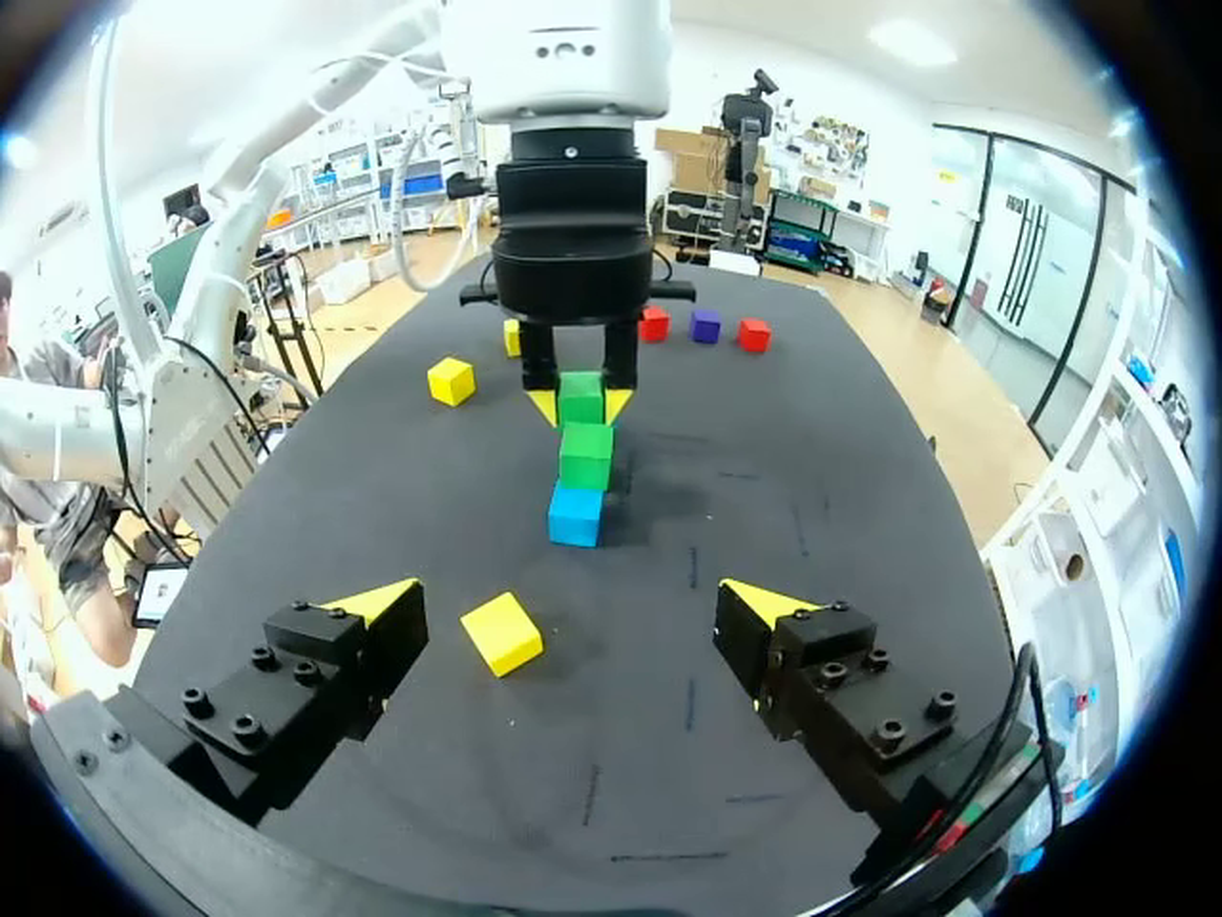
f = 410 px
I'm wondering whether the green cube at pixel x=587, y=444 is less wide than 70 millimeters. Yes
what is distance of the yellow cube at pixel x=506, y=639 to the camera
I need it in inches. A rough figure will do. Roughly 7 inches.
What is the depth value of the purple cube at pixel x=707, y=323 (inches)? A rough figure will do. 17 inches, roughly.
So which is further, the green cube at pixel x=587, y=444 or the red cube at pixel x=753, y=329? The red cube is further.
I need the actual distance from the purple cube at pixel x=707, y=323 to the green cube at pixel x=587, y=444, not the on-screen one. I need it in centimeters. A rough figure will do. 29 centimeters or so.
